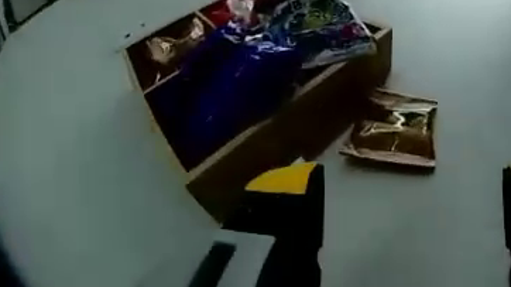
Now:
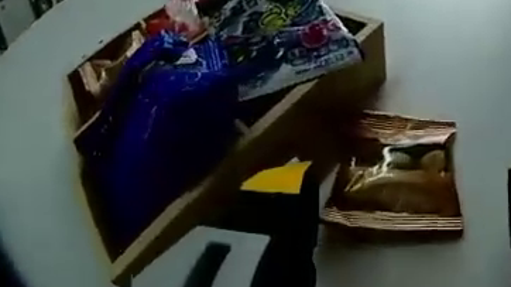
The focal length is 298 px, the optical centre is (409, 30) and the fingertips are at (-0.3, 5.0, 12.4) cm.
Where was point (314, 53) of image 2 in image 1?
[345, 43]
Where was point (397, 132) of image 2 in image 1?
[396, 103]
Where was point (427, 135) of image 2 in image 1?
[416, 107]
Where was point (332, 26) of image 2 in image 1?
[359, 27]
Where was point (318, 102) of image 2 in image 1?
[345, 77]
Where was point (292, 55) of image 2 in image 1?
[331, 44]
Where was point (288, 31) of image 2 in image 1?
[328, 28]
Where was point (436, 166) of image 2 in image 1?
[420, 126]
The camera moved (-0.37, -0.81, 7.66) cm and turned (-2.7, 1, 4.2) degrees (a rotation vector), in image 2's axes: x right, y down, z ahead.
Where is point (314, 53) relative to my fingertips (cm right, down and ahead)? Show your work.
Same point in image 1: (345, 43)
Lens distortion: too large to triangulate
Estimated depth ~ 14.1 cm
Right of the camera ~ -4.7 cm
Down from the camera ~ 1.1 cm
From the fingertips = (right, down, depth) - fingertips = (-4.7, 1.1, 14.1) - (-0.3, 5.0, 12.4) = (-4.4, -3.9, 1.7) cm
Would the fingertips close on that exact spot? no
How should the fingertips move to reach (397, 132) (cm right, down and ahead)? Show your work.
Same point in image 1: (396, 103)
Lens distortion: small
With the camera's turn undone = (396, 103) rotated by (2.7, -1, -4.2) degrees = (396, 89)
Disparity in y = 89 - 132 = -43 px
Pixels from centre = 89 - 30 = 59 px
Depth = (focal length * move down - pixels from centre * move ahead) / disparity = (298 * (-0.81) - 59 * 7.66) / (-43) = (-241.38 - 451.94) / (-43) = -693.32 / (-43) = 16.1 cm
Right of the camera ~ -0.7 cm
Down from the camera ~ 5.7 cm
From the fingertips = (right, down, depth) - fingertips = (-0.7, 5.7, 16.1) - (-0.3, 5.0, 12.4) = (-0.4, 0.7, 3.7) cm
Would the fingertips close on that exact spot? no
